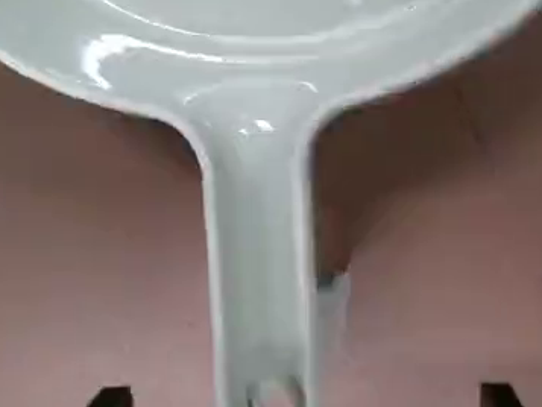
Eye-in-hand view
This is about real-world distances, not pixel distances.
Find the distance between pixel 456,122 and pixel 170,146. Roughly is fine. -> Approximately 11 centimetres
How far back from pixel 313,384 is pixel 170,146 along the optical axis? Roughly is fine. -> Approximately 5 centimetres
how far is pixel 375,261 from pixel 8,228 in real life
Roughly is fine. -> Approximately 16 centimetres
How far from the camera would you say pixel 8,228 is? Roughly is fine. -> Approximately 27 centimetres
